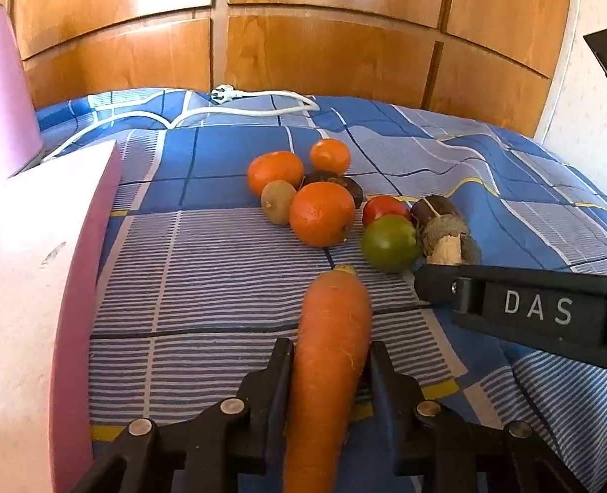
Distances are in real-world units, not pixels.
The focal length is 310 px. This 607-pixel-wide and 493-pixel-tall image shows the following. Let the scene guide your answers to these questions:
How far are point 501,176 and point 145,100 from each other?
20.65 inches

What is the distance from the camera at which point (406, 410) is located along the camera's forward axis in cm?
7.2

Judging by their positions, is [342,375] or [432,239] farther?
[432,239]

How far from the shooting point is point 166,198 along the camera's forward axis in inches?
8.70

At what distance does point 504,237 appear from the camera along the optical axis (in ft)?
0.684

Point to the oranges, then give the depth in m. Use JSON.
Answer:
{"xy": [321, 212], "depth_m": 0.170}

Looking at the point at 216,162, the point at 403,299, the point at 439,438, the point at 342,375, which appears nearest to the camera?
the point at 439,438

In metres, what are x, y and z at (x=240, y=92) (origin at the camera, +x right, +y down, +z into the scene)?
(-0.102, -0.245, 0.437)

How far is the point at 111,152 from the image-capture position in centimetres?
20.7

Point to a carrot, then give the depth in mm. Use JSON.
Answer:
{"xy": [327, 385], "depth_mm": 95}

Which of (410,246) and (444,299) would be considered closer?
(444,299)

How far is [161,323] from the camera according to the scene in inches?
5.18

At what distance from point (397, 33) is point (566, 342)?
0.567 m

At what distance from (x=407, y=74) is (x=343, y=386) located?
569mm

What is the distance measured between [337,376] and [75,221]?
156 millimetres

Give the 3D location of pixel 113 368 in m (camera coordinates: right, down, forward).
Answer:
(-0.086, 0.052, 0.109)

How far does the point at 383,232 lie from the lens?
6.31 inches

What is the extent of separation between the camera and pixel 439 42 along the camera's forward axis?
0.447 meters

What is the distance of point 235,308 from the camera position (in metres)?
0.144
